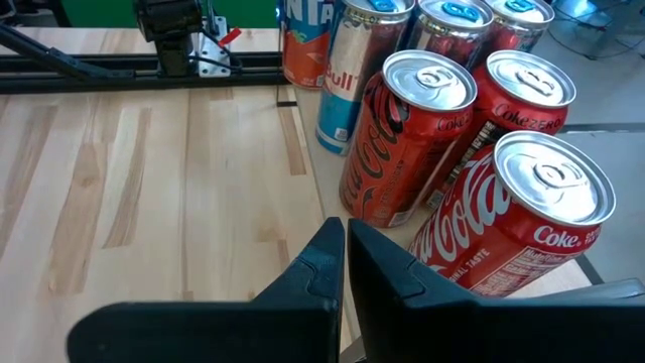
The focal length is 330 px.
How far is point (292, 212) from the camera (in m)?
0.429
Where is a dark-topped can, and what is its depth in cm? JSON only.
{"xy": [454, 21], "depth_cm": 20.7}
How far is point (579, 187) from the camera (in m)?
0.146
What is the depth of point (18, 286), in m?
0.335
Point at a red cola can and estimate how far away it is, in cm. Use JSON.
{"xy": [527, 207], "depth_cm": 13.6}
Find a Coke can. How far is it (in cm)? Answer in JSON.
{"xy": [415, 116], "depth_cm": 17.1}
